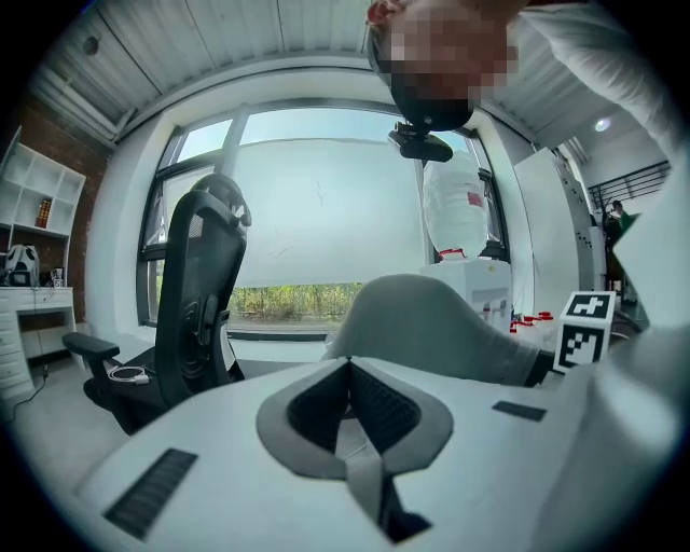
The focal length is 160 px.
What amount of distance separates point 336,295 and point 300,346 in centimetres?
41.6

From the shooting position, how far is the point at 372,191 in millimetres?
1133

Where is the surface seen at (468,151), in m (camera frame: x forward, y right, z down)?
(1.311, 1.386, -1.440)

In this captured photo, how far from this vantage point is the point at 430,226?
2.079 ft

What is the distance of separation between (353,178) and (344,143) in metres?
0.359

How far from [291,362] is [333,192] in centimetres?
112.1

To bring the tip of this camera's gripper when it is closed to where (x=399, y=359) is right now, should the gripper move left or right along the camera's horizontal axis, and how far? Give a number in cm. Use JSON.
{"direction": "right", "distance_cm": 10.9}

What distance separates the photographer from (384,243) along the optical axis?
113.2cm

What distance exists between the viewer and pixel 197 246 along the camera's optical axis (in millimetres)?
334

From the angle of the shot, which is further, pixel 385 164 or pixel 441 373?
pixel 385 164

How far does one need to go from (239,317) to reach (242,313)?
0.151 feet

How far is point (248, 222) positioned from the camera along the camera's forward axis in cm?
50.9

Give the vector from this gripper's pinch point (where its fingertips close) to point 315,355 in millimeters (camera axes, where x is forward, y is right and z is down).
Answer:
(699, -176, 362)

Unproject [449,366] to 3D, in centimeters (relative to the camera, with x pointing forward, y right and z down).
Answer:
(32.2, 24.4, 21.2)

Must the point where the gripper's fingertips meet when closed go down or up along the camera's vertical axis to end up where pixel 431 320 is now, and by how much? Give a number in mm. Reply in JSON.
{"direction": "down", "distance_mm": 48}

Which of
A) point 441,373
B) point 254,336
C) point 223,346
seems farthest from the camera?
point 254,336

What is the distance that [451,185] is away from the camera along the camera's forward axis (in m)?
0.523

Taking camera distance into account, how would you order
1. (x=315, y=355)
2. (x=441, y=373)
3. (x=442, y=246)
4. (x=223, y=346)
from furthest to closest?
(x=315, y=355) → (x=442, y=246) → (x=223, y=346) → (x=441, y=373)

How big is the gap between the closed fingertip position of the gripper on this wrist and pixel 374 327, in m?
0.238

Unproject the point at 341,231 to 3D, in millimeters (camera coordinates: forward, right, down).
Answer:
(1106, -39, -323)

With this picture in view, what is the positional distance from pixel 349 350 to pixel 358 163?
1.338 meters

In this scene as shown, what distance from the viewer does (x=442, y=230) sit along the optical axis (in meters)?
0.585

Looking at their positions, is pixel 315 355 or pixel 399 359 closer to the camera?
pixel 399 359

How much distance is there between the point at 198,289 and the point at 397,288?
0.576 m

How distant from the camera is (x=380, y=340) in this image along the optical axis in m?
0.332

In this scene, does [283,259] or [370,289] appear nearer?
[370,289]

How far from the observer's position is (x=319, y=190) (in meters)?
1.097
